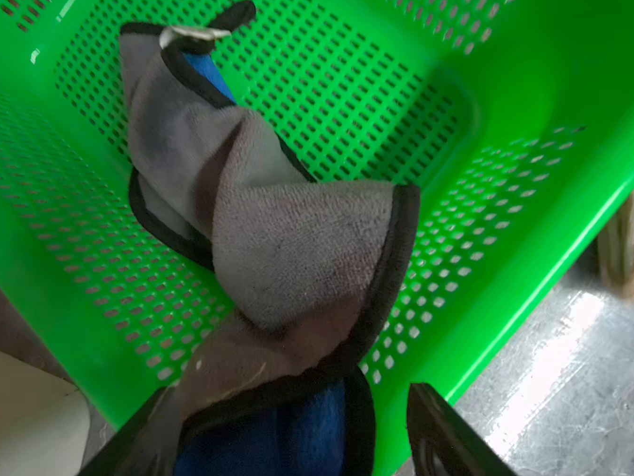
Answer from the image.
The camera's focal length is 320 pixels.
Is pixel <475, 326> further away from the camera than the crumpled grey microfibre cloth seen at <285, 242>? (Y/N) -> N.
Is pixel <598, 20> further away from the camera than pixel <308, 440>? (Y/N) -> Y.
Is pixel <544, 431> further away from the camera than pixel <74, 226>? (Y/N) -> Y.
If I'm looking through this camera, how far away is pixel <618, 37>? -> 0.124 metres.
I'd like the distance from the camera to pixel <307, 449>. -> 0.106 metres.
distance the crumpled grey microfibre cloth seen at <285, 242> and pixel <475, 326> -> 0.074 metres.
